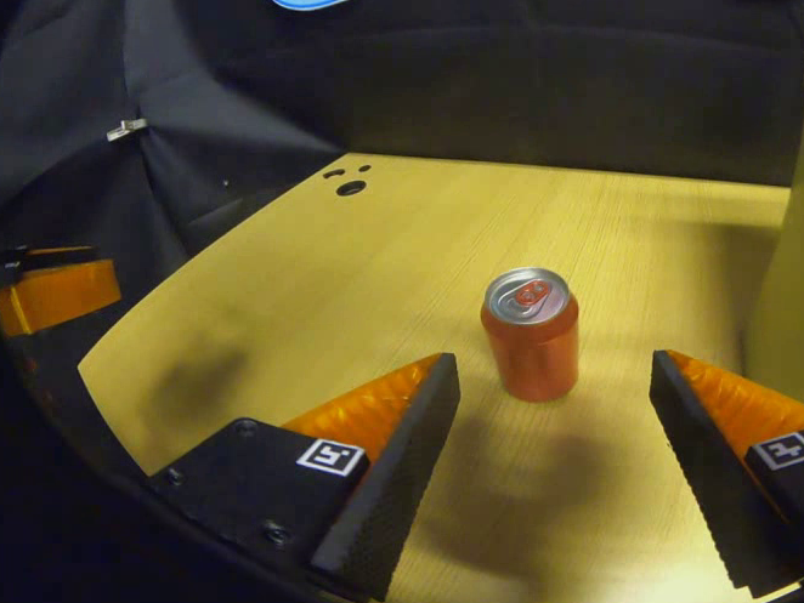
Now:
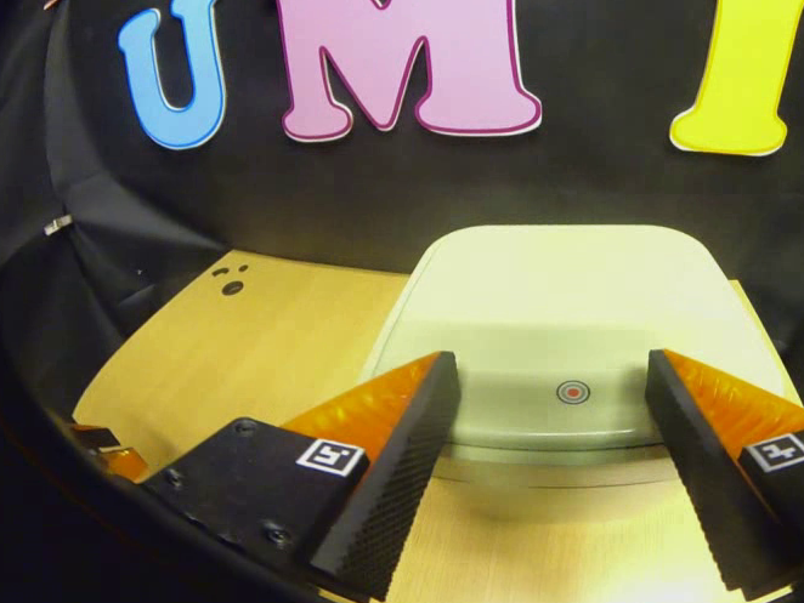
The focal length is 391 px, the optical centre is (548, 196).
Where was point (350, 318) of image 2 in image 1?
[522, 213]
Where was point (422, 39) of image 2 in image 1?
out of view
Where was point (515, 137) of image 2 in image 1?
out of view
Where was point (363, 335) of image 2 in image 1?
[545, 231]
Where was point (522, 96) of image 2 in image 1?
out of view
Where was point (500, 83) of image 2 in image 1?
out of view
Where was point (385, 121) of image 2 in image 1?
out of view
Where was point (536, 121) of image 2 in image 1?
out of view
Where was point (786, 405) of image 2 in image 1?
on the gripper
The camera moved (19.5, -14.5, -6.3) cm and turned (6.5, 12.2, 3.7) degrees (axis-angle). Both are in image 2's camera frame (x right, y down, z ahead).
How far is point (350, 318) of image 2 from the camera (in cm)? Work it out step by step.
In image 1: (522, 213)
Lens distortion: too large to triangulate
Depth by eye ≈ 58.0 cm
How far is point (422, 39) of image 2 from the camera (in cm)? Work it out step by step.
In image 1: out of view, so can't triangulate
Depth by eye ≈ 38.1 cm
